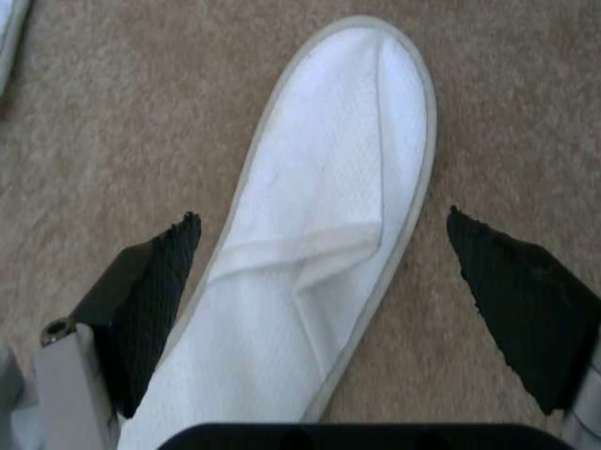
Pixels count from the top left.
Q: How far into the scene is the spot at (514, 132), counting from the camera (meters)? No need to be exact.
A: Approximately 0.21 m.
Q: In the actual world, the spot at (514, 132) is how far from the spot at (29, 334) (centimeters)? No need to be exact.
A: That's roughly 35 cm.
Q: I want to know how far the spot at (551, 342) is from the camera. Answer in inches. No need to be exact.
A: Maybe 3 in.
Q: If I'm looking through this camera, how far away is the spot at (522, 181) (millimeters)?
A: It's roughly 204 mm from the lens.
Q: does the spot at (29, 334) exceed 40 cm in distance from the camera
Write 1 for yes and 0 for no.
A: 0
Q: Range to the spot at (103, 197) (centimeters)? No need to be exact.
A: Looks like 22 cm.
